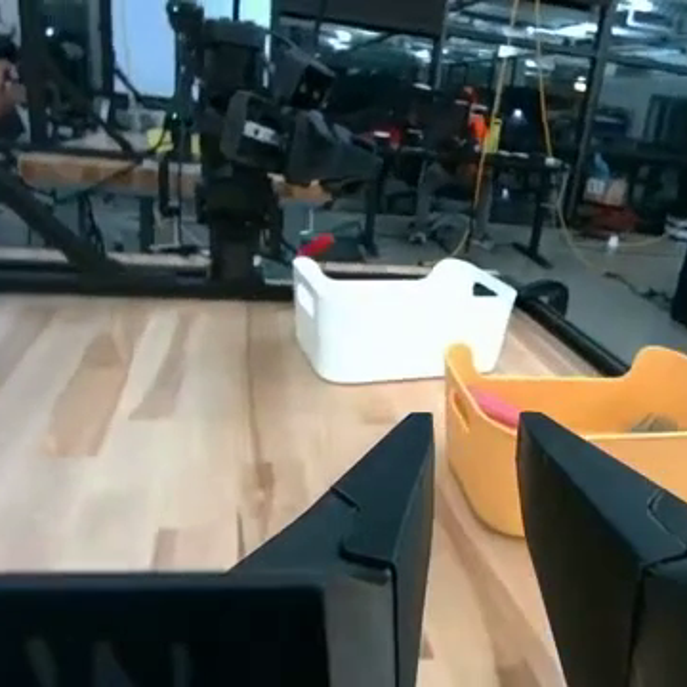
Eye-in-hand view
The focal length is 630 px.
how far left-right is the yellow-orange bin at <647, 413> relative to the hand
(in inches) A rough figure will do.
right 6
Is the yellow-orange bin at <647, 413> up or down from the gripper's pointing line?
down
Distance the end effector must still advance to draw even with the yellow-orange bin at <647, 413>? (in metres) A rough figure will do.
0.35
